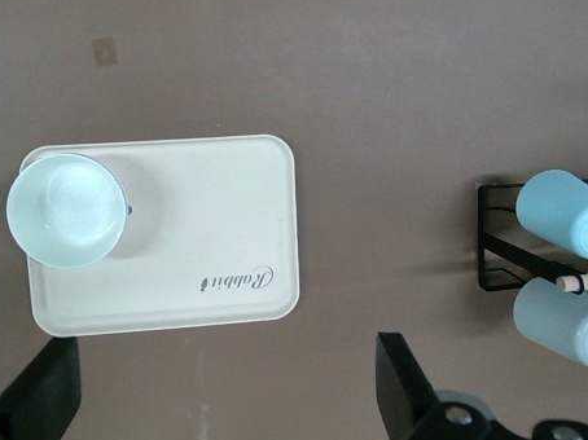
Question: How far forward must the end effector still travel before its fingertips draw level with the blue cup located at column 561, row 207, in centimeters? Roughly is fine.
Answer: 32

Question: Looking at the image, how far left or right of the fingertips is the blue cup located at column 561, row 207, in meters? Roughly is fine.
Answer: right 0.30

